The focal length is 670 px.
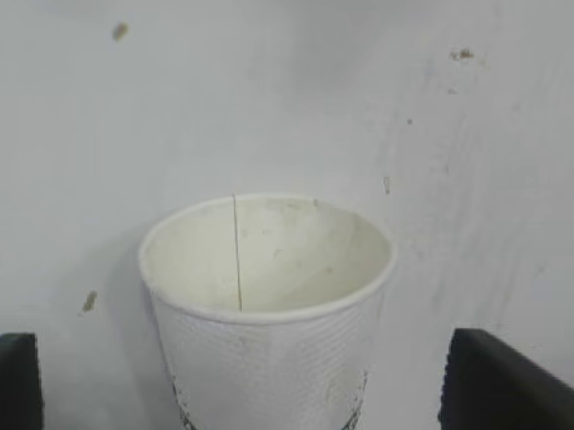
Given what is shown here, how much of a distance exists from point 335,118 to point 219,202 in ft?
0.180

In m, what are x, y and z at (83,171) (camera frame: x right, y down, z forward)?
(-0.079, -0.017, 0.254)

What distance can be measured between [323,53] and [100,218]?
0.352 ft

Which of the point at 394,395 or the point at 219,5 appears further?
the point at 394,395

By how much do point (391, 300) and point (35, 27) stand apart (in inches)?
7.04

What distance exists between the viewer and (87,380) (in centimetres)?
29.8

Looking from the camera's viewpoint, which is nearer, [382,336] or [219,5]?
[219,5]

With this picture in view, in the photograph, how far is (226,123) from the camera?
0.248m

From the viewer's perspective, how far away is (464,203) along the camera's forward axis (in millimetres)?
274

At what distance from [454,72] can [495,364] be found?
0.164 metres

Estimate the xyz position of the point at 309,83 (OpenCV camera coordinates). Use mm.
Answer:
(8, -48, 244)

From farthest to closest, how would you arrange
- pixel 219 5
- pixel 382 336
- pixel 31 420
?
pixel 382 336
pixel 219 5
pixel 31 420

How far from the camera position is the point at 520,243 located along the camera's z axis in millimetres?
278

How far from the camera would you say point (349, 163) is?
0.837 ft

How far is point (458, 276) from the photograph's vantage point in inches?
11.18

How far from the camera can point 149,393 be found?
0.994 feet

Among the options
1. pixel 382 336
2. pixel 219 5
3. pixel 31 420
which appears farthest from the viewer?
pixel 382 336

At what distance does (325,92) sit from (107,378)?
0.161 metres

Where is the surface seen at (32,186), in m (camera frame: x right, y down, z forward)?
(-0.100, -0.011, 0.258)

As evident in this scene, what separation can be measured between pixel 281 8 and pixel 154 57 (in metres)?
0.049

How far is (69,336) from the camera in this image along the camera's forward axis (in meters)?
0.283

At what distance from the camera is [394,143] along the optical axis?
0.839 feet
